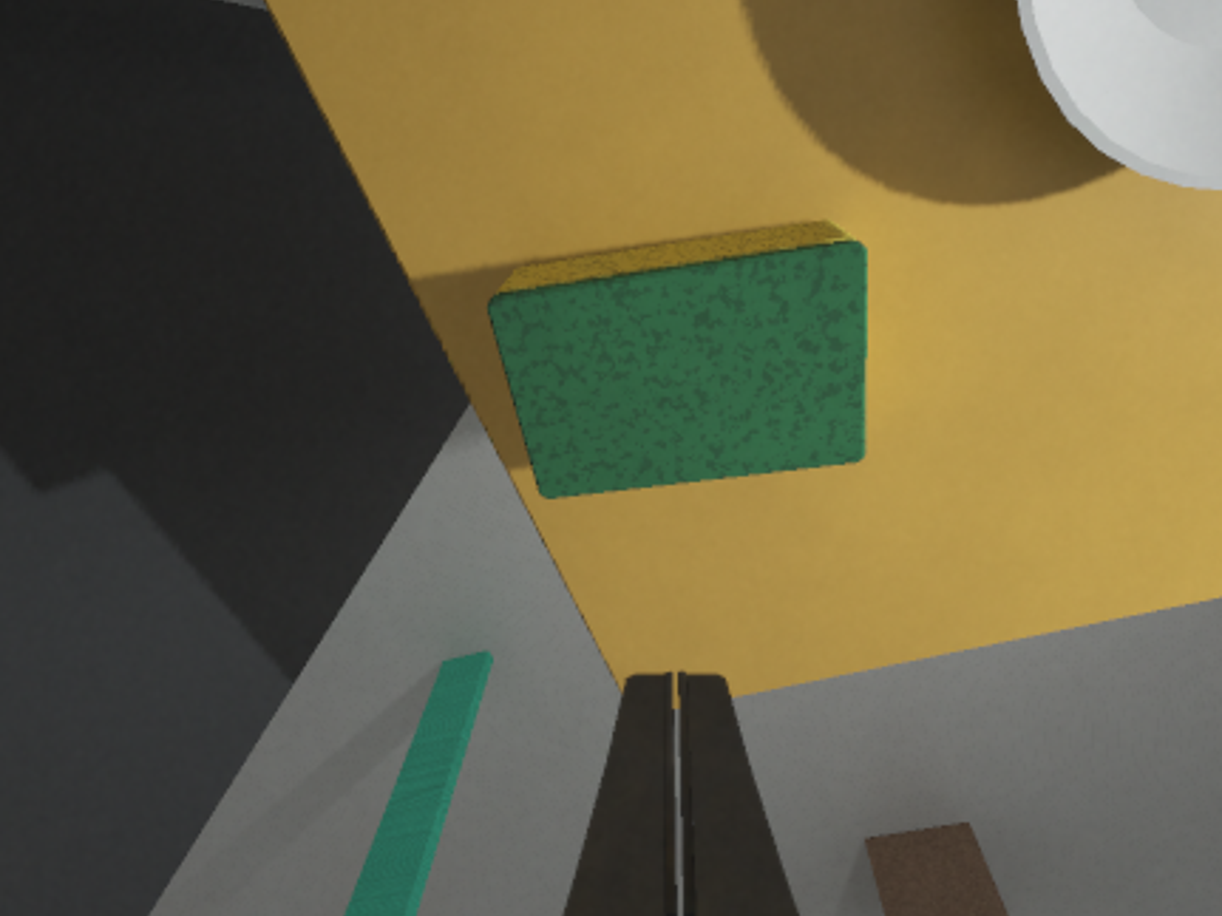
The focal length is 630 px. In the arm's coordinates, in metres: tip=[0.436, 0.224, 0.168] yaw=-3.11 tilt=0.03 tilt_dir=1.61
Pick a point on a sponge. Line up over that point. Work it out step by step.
Sponge: pixel (690, 358)
Going straight down, the gripper lands at: (670, 411)
Offset right in the image ~ 0.007 m
Offset up in the image ~ 0.016 m
Image right, in the arm's axes = (cos(yaw), sin(yaw)) = (cos(-3.11), sin(-3.11)) = (-1.000, -0.032)
Image up, in the arm's axes = (-sin(yaw), cos(yaw)) = (0.032, -1.000)
Move = offset right * image right + offset up * image up = 0.007 * (-1.000, -0.032) + 0.016 * (0.032, -1.000) = (-0.006, -0.016) m
New position = tip + move = (0.436, 0.224) + (-0.006, -0.016) = (0.430, 0.208) m
Length of the move = sqrt((-0.006)**2 + (-0.016)**2) = 0.017 m
Lined up already (within 0.02 m)? 0.017 < 0.02, so yes
